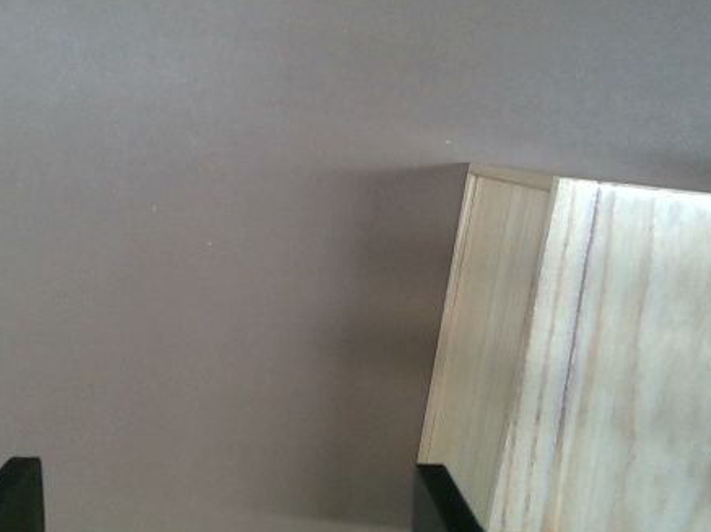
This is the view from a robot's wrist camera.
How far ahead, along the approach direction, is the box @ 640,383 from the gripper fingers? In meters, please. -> The box @ 640,383: 0.279m.
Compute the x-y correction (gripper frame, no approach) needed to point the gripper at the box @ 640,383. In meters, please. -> You'd move 0.275m to the right and 0.050m down.
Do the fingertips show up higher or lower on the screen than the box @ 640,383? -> The fingertips are lower in the photo.
